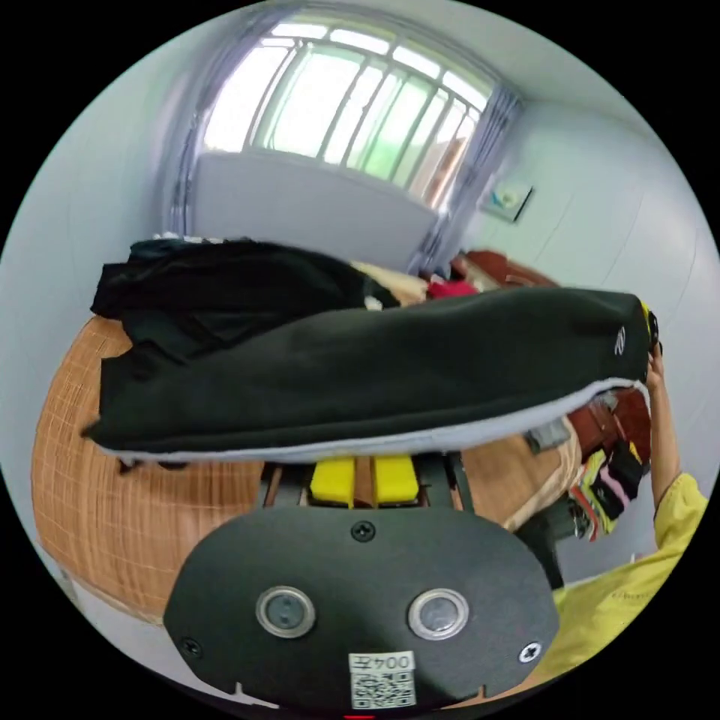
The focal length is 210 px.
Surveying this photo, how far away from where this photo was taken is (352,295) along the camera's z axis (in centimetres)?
67.2

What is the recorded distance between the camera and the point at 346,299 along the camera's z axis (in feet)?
2.13
